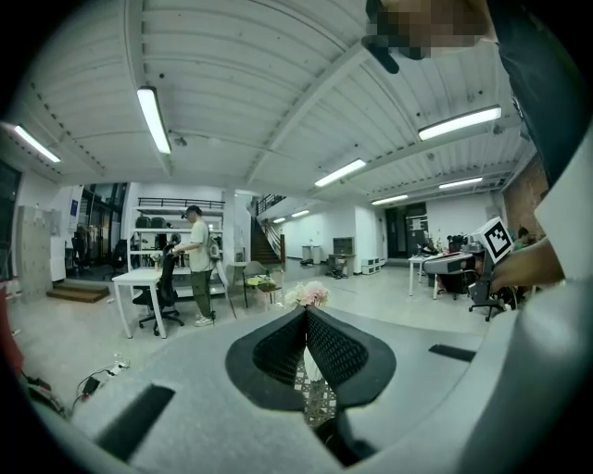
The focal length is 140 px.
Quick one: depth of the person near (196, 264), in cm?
The person near (196, 264) sits about 157.7 cm away.

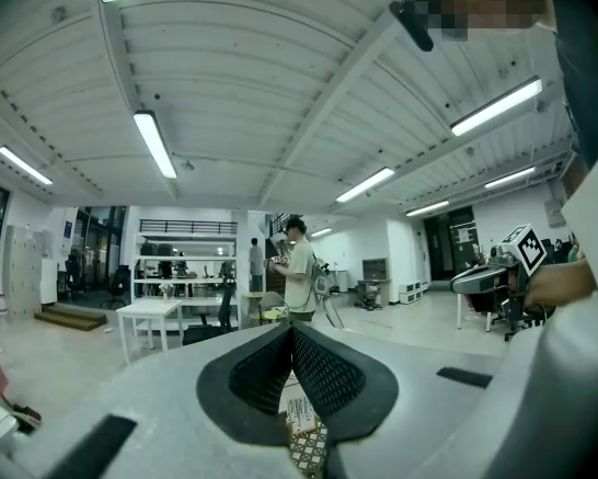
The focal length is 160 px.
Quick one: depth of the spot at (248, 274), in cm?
The spot at (248, 274) sits about 341.5 cm away.

